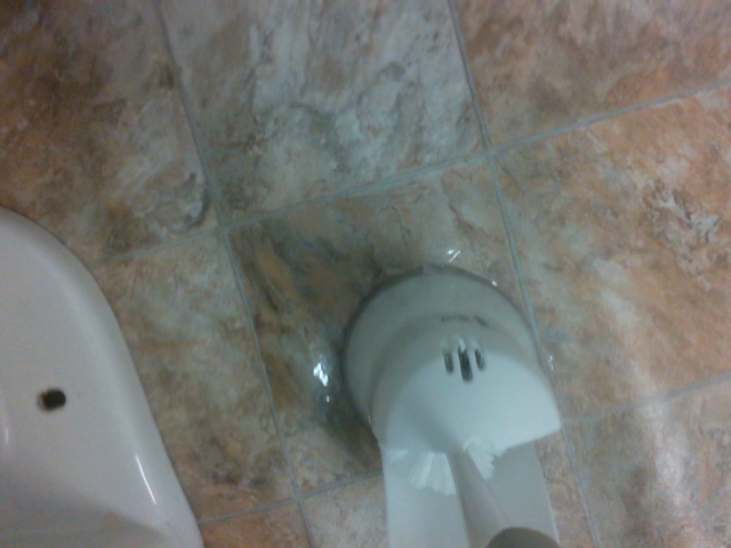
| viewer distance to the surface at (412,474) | 405 millimeters. |
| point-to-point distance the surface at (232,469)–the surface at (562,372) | 249 millimeters. |
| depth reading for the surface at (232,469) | 508 millimeters. |
